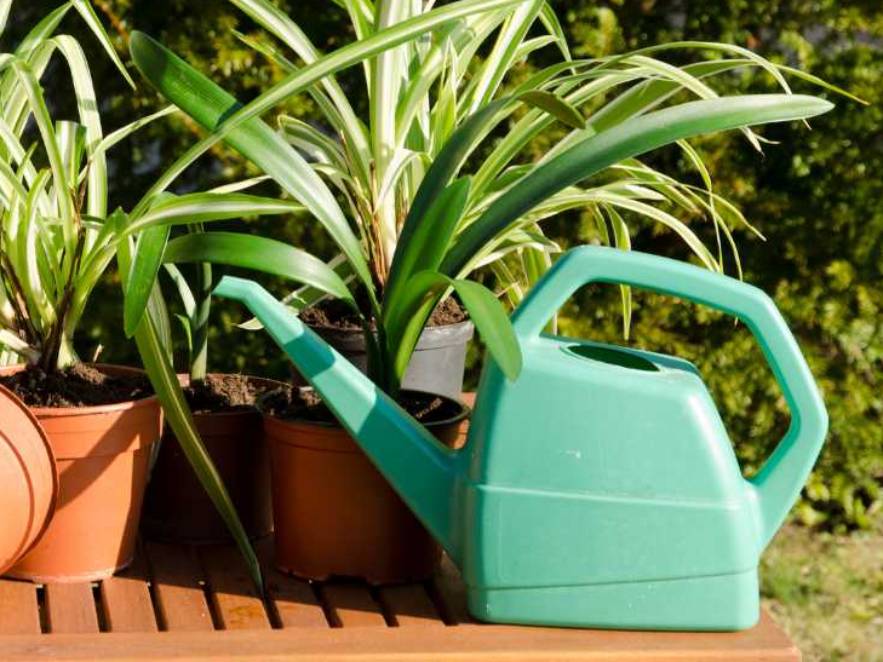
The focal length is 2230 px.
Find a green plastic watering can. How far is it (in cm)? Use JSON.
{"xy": [586, 459], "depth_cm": 132.1}
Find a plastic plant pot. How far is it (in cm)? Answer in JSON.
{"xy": [92, 487], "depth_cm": 142.4}
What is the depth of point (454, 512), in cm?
136.1
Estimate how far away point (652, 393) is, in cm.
131.8
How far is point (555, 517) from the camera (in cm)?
133.1
